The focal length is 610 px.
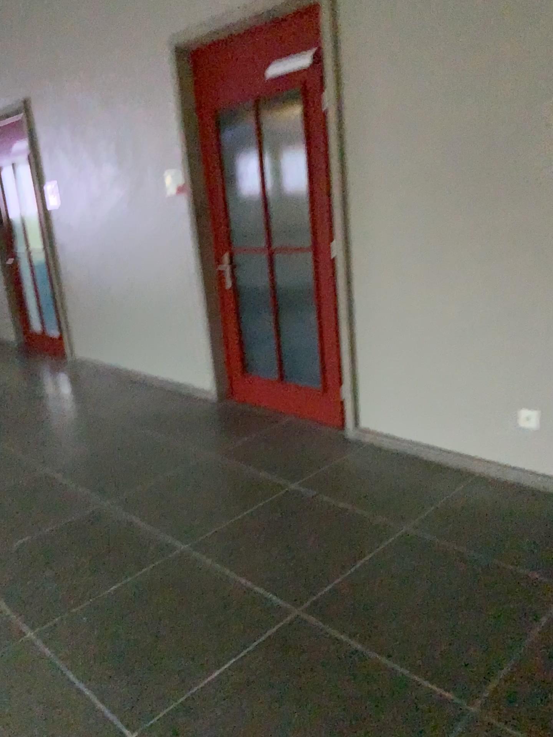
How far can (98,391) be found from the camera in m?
4.97

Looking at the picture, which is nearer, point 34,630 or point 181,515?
point 34,630

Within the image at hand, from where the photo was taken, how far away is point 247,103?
371 cm

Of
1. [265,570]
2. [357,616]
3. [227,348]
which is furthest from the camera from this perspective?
[227,348]

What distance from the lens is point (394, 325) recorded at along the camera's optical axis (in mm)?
3264

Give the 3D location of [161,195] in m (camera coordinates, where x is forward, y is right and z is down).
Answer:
(4.48, -0.83, -1.20)

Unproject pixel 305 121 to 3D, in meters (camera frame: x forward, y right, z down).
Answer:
(3.38, 0.17, -1.32)

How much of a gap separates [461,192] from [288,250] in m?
1.26

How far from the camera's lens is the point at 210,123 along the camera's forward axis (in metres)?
4.00

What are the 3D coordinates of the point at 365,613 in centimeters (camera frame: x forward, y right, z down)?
(212, 31, 87)

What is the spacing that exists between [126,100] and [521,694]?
14.2 feet

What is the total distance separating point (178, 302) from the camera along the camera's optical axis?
4.64 m

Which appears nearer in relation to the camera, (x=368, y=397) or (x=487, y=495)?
(x=487, y=495)

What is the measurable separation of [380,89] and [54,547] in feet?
8.63

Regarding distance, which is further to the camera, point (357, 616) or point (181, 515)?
point (181, 515)

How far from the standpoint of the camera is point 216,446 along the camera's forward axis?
3.69m

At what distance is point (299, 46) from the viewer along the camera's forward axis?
333 cm

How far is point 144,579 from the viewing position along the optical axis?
243 centimetres

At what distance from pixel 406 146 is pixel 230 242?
1555 millimetres

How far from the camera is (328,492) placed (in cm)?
300

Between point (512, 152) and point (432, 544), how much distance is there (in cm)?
167

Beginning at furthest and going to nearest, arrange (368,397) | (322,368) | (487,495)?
1. (322,368)
2. (368,397)
3. (487,495)

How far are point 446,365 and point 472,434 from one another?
37 cm
